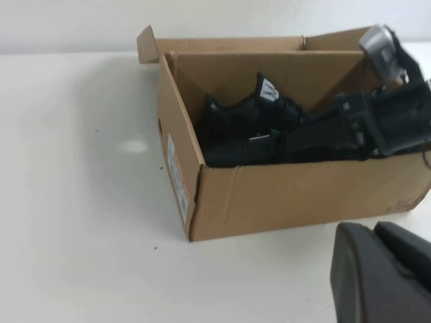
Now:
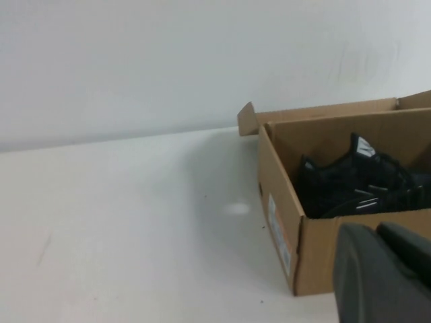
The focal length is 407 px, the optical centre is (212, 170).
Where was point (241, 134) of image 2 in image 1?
[141, 62]
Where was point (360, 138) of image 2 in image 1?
[265, 80]
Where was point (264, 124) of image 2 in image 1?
[166, 54]
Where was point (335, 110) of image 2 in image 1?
[243, 43]
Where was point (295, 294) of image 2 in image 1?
[190, 240]
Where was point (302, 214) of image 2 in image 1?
[202, 163]
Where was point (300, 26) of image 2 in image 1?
out of view
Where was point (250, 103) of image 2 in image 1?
[149, 26]
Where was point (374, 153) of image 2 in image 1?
[277, 96]
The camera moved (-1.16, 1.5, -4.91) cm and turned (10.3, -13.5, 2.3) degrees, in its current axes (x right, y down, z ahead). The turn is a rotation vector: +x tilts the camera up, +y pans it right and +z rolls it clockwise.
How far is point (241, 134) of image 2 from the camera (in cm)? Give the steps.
Same point in image 1: (141, 62)
Lens distortion: small
With the camera's turn undone = (141, 62) rotated by (-10.3, 13.5, -2.3) degrees = (236, 140)
Shift in y = 140 - 134 = 6 px, too small to triangulate
Estimated depth ~ 77.7 cm
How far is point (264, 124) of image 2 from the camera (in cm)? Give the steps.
Same point in image 1: (166, 54)
Lens distortion: small
With the camera's turn undone = (166, 54) rotated by (-10.3, 13.5, -2.3) degrees = (259, 130)
Shift in y = 130 - 124 = 6 px, too small to triangulate
Estimated depth ~ 59.5 cm
